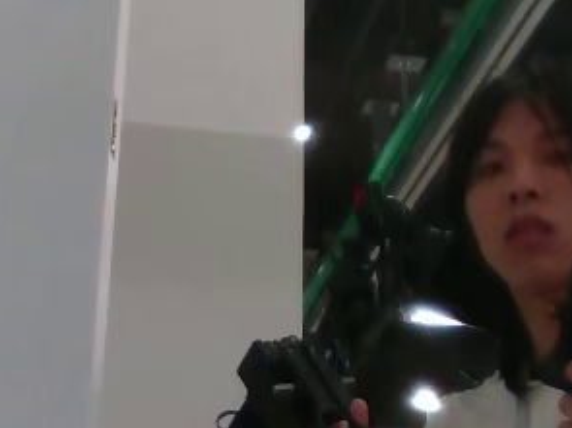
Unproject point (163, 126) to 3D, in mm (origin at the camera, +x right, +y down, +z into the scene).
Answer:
(-218, -156, 2098)

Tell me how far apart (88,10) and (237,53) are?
1.30 m

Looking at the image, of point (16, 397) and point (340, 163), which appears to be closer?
point (16, 397)

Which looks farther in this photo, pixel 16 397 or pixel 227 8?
pixel 227 8

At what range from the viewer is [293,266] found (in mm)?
2037

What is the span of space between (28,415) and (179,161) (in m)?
1.33

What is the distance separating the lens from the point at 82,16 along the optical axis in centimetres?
88.6

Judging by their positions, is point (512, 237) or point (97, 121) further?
point (512, 237)

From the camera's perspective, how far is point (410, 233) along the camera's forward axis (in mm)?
1355

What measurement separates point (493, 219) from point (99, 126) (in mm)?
448

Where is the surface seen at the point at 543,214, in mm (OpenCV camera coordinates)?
(237, 0, 1114)

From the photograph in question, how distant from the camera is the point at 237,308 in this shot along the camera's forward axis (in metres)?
1.99

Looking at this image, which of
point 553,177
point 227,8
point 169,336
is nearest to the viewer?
point 553,177

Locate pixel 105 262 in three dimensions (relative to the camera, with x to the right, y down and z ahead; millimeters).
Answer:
(-128, 35, 834)

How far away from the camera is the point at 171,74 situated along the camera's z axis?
7.034 feet

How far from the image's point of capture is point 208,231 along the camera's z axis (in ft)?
6.67

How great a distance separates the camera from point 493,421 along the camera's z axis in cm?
113.9

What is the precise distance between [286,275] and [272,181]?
180 mm

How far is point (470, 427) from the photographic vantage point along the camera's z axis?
115.7 cm

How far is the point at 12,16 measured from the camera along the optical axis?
876mm

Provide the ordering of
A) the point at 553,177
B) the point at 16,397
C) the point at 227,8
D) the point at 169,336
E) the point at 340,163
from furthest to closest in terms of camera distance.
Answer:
the point at 340,163 > the point at 227,8 > the point at 169,336 > the point at 553,177 > the point at 16,397

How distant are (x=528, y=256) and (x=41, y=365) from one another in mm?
526

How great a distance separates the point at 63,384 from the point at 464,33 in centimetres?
372.8
